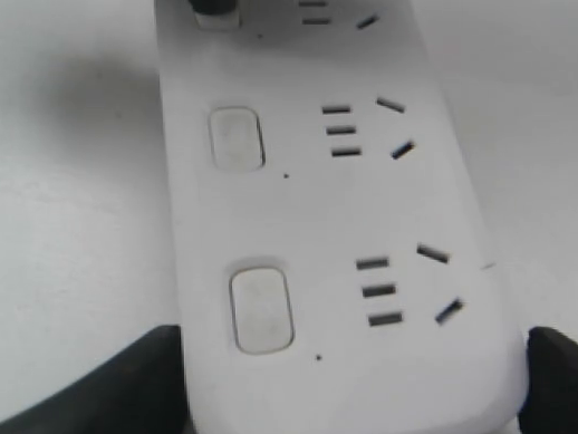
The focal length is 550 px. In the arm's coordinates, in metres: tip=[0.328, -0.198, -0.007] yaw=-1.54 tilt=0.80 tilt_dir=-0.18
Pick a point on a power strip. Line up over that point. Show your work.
Power strip: pixel (352, 339)
Spot straight below the gripper: (359, 389)
Gap right in the image ≈ -0.005 m
Gap up in the image ≈ 0.007 m
Image right, in the arm's axes = (cos(yaw), sin(yaw)) = (cos(-1.54), sin(-1.54)) = (0.031, -1.000)
Image up, in the arm's axes = (-sin(yaw), cos(yaw)) = (1.000, 0.031)
Move = gap right × image right + gap up × image up = -0.005 × (0.031, -1.000) + 0.007 × (1.000, 0.031) = (0.007, 0.005) m
Goal = tip + move = (0.328, -0.198) + (0.007, 0.005) = (0.335, -0.193) m
Length of the move = √(0.007² + 0.005²) = 0.009 m
Already lined up (within 0.02 m)? 0.009 < 0.02, so yes
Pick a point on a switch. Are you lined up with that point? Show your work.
Switch: pixel (260, 296)
Spot straight below the gripper: (359, 389)
Gap right in the image ≈ -0.024 m
Gap up in the image ≈ 0.016 m
Image right, in the arm's axes = (cos(yaw), sin(yaw)) = (cos(-1.54), sin(-1.54)) = (0.031, -1.000)
Image up, in the arm's axes = (-sin(yaw), cos(yaw)) = (1.000, 0.031)
Move = gap right × image right + gap up × image up = -0.024 × (0.031, -1.000) + 0.016 × (1.000, 0.031) = (0.015, 0.024) m
Goal = tip + move = (0.328, -0.198) + (0.015, 0.024) = (0.343, -0.174) m
Length of the move = √(0.015² + 0.024²) = 0.028 m
Lined up (within 0.02 m)? 0.028 ≥ 0.02, so no
